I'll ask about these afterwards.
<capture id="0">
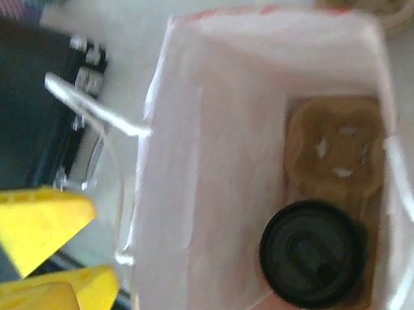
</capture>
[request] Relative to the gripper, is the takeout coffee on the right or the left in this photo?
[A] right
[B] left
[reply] [A] right
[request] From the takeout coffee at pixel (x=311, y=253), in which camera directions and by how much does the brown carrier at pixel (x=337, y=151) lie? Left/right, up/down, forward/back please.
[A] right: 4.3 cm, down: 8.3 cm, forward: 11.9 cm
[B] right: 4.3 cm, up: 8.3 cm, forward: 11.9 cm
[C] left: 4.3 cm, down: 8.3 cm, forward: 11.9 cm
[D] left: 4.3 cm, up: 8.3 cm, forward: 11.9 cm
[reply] [B] right: 4.3 cm, up: 8.3 cm, forward: 11.9 cm
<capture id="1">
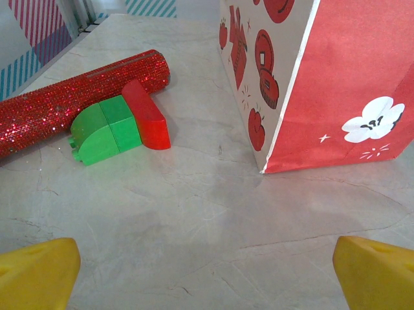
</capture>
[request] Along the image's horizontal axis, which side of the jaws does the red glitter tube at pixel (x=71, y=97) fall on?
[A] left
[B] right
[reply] [A] left
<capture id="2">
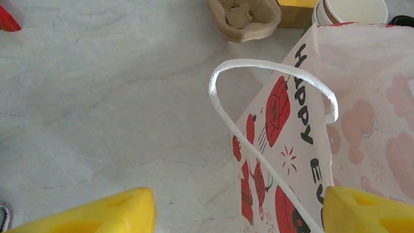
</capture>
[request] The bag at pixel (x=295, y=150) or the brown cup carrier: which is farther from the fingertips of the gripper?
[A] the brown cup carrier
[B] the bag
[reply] [A] the brown cup carrier
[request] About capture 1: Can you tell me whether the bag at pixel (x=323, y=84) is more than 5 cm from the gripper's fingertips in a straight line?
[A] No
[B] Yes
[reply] [B] Yes
